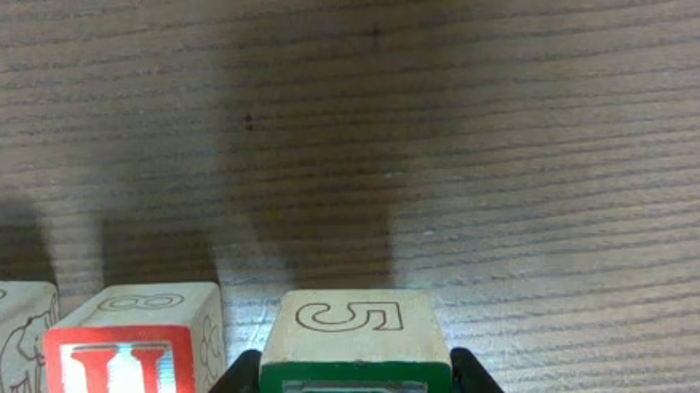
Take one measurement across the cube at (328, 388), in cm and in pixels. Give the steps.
Actual size ≈ 2.8 cm
Endpoints: (261, 388), (449, 388)
Size in pixels = 449 - 261 = 188 px
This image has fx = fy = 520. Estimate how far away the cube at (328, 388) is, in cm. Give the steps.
Distance = focal length * actual size / size in pixels = 520 * 2.8 / 188 = 7.7 cm
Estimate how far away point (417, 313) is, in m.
0.094
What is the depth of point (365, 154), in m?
0.131
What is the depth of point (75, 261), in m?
0.132
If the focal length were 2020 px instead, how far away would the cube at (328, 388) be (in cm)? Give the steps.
Distance = focal length * actual size / size in pixels = 2020 * 2.8 / 188 = 30.1 cm
